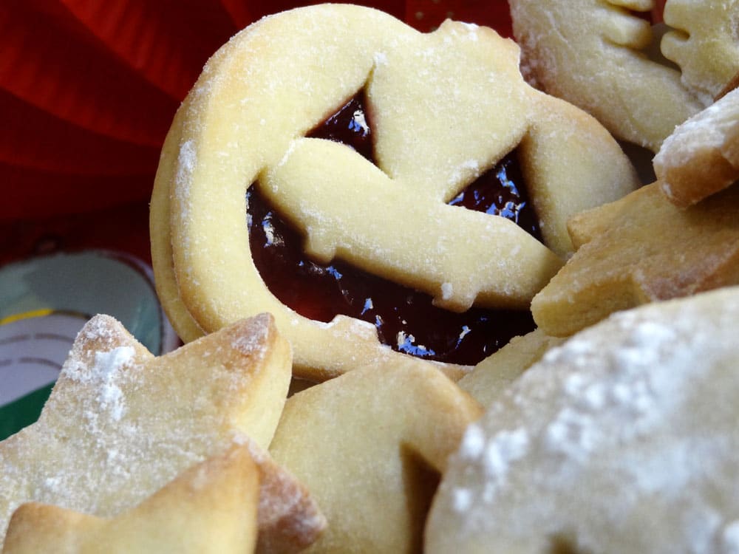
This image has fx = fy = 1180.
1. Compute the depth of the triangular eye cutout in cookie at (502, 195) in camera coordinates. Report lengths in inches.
Roughly 5.9 inches.
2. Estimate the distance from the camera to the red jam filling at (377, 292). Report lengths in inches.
Estimated at 5.7 inches.
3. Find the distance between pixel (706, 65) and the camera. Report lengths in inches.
Approximately 5.8 inches.
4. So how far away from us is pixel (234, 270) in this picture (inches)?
5.4 inches, roughly.
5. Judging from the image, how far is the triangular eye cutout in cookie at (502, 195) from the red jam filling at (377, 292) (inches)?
My estimate is 0.8 inches.
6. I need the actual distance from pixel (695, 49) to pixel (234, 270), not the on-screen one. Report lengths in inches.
Straight line: 2.5 inches.
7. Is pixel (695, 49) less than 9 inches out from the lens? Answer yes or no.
Yes
